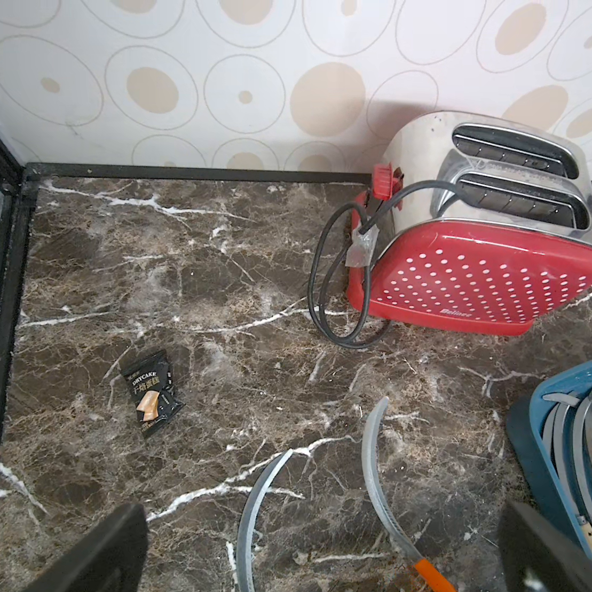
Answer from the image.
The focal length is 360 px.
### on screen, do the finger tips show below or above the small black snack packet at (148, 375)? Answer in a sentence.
The finger tips appear below the small black snack packet at (148, 375) in the 2D image.

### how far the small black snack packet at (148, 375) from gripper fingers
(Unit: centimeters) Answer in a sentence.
The small black snack packet at (148, 375) lies roughly 36.7 centimeters from the fingertips.

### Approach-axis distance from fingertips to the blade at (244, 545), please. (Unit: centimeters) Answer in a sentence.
The forward distance from the fingertips along the gripper's axis to the blade at (244, 545) is 17.8 centimeters.

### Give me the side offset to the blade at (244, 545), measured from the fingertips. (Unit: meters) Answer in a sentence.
The left-right offset of the blade at (244, 545) with respect to the end effector is 0.085 meters left.

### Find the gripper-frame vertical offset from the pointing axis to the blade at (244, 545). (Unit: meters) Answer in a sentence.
In the gripper's frame, the vertical correction needed to align with the blade at (244, 545) is 0.287 meters down.

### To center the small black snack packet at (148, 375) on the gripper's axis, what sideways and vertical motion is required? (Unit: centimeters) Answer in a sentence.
In the tool frame, pointing the fingers straight at the small black snack packet at (148, 375) calls for a shift of 19.8 centimeters left and 14.7 centimeters down.

